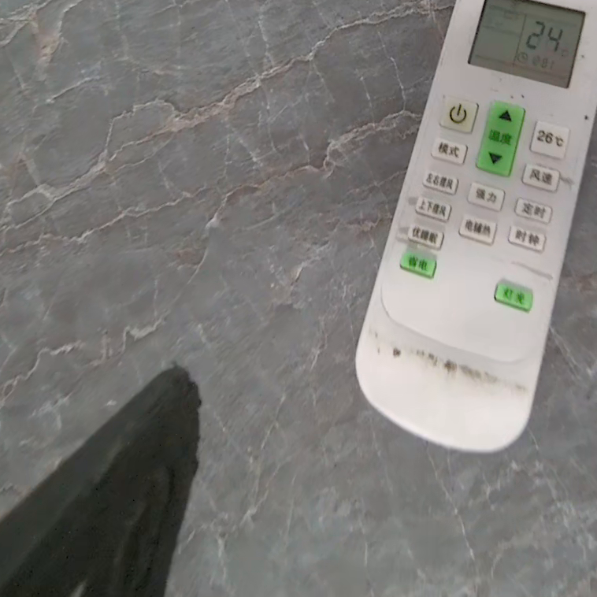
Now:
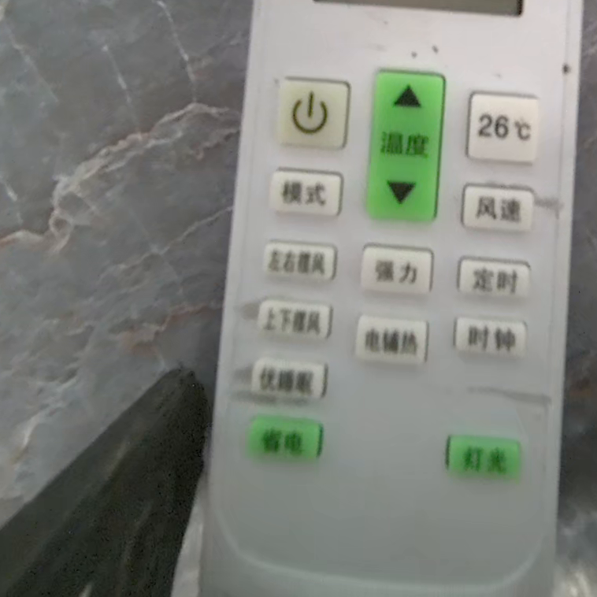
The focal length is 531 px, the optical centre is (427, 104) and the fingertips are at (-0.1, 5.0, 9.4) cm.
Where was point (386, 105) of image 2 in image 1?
[494, 117]
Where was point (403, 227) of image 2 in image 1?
[493, 176]
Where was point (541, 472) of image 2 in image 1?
[541, 312]
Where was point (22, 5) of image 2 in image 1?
[323, 53]
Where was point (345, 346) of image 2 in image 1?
[455, 226]
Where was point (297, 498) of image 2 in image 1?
[419, 293]
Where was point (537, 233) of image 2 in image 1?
[559, 193]
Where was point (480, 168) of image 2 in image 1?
[535, 156]
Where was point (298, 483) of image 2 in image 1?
[421, 285]
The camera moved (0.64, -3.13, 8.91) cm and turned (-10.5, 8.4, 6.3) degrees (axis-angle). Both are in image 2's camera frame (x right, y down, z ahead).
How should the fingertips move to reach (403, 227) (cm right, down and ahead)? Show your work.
In image 1: (493, 176)
Lens distortion: small
Without the rotation = (493, 176) rotated by (10.5, -8.4, -6.3) degrees = (417, 75)
Disparity in y = 75 - 227 = -152 px
Pixels from centre = 75 - 104 = -29 px
Depth = (focal length * move down - pixels from centre * move ahead) / disparity = (531 * (-3.13) - (-29) * 8.91) / (-152) = (-1662.03 - (-258.39)) / (-152) = -1403.64 / (-152) = 9.2 cm
Right of the camera = (x - centre x) * depth / focal length = (403 - 427) * 9.2 / 531 = -0.4 cm
Down from the camera = (y - centre y) * depth / focal length = (227 - 104) * 9.2 / 531 = 2.1 cm
From the fingertips = (right, down, depth) - fingertips = (-0.4, 2.1, 9.2) - (-0.1, 5.0, 9.4) = (-0.3, -2.9, -0.2) cm
Is that point where the fingertips would close? no
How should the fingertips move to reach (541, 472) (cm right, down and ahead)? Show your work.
In image 1: (541, 312)
Lens distortion: small
Without the rotation = (541, 312) rotated by (10.5, -8.4, -6.3) degrees = (473, 195)
Disparity in y = 195 - 472 = -277 px
Pixels from centre = 195 - 104 = 91 px
Depth = (focal length * move down - pixels from centre * move ahead) / disparity = (531 * (-3.13) - 91 * 8.91) / (-277) = (-1662.03 - 810.81) / (-277) = -2472.84 / (-277) = 8.9 cm
Right of the camera: about 1.9 cm
Down from the camera: about 5.8 cm
From the fingertips = (right, down, depth) - fingertips = (1.9, 5.8, 8.9) - (-0.1, 5.0, 9.4) = (2.0, 0.8, -0.5) cm
Is that point where the fingertips would close? maybe
